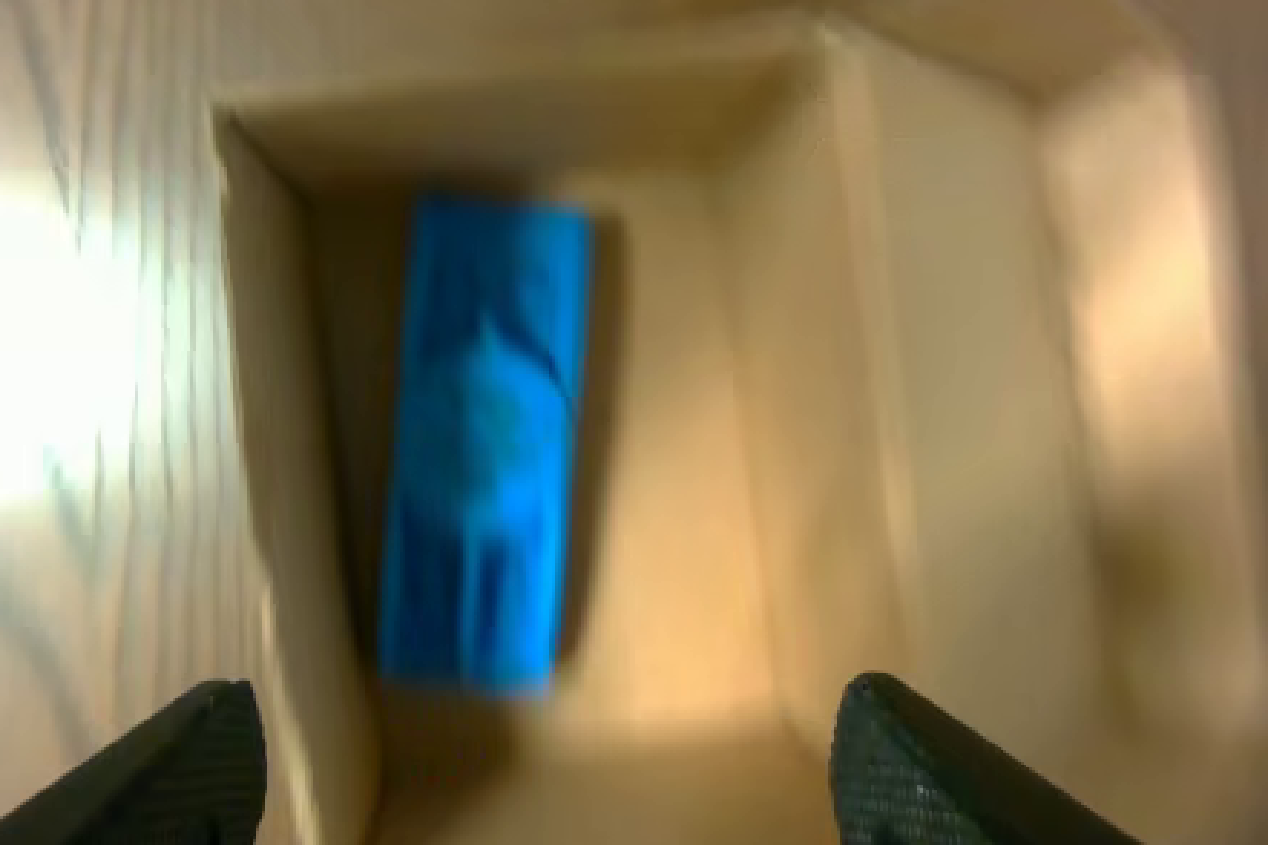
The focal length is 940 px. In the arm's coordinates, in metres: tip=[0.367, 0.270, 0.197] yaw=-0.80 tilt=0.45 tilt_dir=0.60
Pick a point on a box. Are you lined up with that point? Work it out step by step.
Box: pixel (898, 176)
Going straight down, the gripper lands at: (490, 533)
Offset right in the image ≈ 0.097 m
Offset up in the image ≈ 0.094 m
Image right, in the arm's axes = (cos(yaw), sin(yaw)) = (cos(-0.80), sin(-0.80)) = (0.697, -0.717)
Image up, in the arm's axes = (-sin(yaw), cos(yaw)) = (0.717, 0.697)
Move = offset right · image right + offset up · image up = 0.097 · (0.697, -0.717) + 0.094 · (0.717, 0.697) = (0.135, -0.004) m
Target = tip + move = (0.367, 0.270) + (0.135, -0.004) = (0.502, 0.266) m
Distance to move = √(0.135² + (-0.004)²) = 0.135 m
Lined up (within 0.02 m)? 0.135 ≥ 0.02, so no
